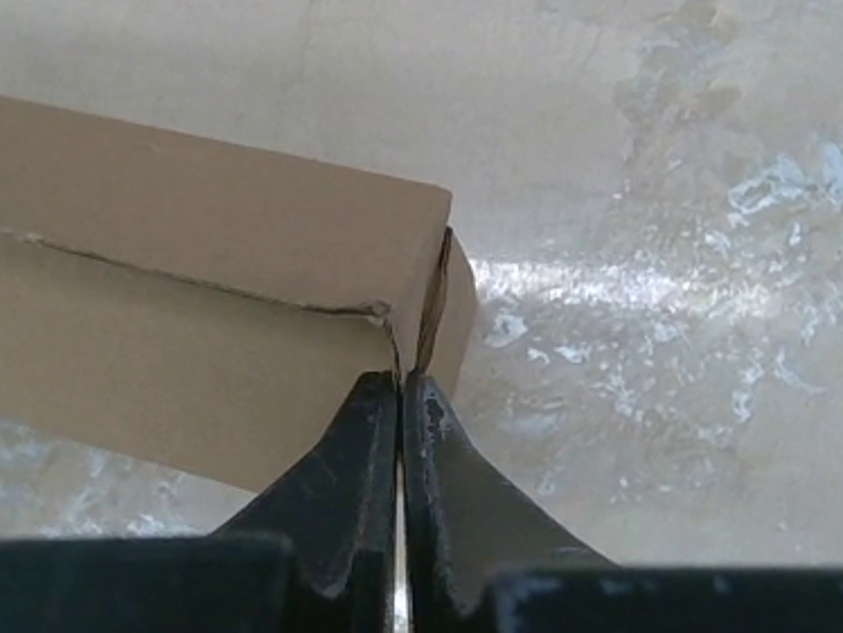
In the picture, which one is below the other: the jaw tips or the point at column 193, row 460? the point at column 193, row 460
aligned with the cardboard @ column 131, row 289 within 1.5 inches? no
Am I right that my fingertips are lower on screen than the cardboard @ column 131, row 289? yes
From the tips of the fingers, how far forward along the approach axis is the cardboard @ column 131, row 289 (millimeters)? 34
